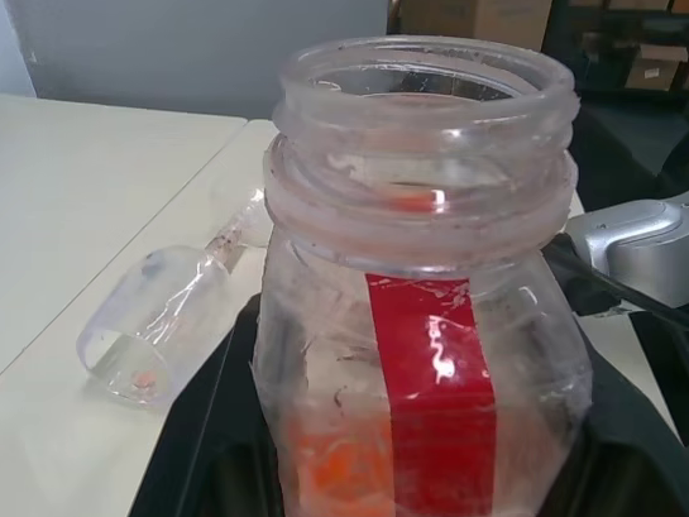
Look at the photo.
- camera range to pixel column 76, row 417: 27.2 centimeters.
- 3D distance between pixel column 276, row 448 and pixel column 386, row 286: 2.5 centimeters.
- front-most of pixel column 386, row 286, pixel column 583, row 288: Pixel column 386, row 286.
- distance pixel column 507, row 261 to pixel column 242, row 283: 31.7 centimeters.
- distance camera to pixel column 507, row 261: 6.4 centimeters.
